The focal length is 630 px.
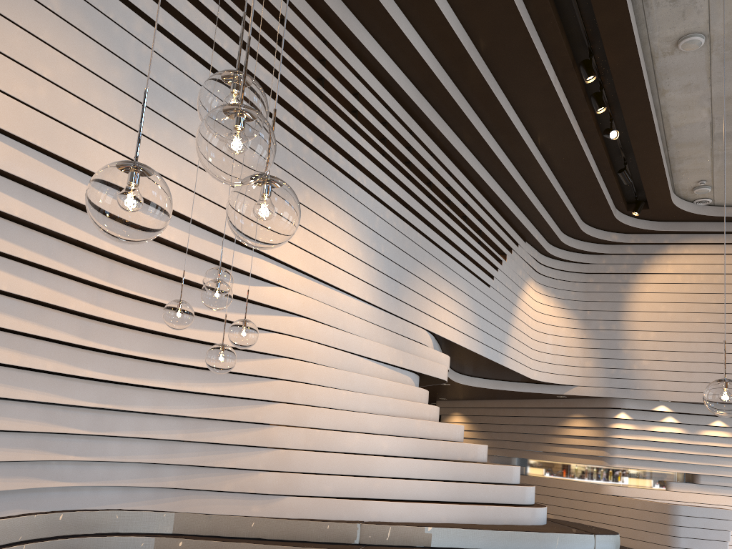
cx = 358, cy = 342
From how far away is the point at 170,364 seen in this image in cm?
461

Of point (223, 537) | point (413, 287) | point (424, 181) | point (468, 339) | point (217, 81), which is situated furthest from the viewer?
point (468, 339)

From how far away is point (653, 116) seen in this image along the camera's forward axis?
26.5 feet

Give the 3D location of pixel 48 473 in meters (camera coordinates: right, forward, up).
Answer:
(-2.02, 4.11, -0.85)

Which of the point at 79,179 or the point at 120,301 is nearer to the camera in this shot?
the point at 79,179

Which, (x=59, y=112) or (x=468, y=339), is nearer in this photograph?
(x=59, y=112)

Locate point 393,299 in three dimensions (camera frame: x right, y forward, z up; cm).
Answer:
(36, 658, 45)

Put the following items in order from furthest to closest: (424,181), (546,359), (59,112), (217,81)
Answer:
(546,359), (424,181), (59,112), (217,81)

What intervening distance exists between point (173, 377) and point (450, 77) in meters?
4.66

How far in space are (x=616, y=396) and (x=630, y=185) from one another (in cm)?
374

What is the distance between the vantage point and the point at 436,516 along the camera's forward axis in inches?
213

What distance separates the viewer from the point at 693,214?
36.4 ft

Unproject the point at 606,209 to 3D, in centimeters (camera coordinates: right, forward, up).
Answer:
(421, 1071, 227)

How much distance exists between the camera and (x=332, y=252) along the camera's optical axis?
5.56 meters

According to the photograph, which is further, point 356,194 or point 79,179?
point 356,194

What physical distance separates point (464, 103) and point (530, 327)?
4.99 meters

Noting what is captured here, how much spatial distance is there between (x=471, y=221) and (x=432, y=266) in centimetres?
173

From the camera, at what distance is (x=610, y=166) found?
31.3 feet

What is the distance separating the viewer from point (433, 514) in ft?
17.7

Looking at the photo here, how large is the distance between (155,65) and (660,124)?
728cm

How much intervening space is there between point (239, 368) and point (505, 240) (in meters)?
6.44

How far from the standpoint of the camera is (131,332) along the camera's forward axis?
4.17 metres

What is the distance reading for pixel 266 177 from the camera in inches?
54.6
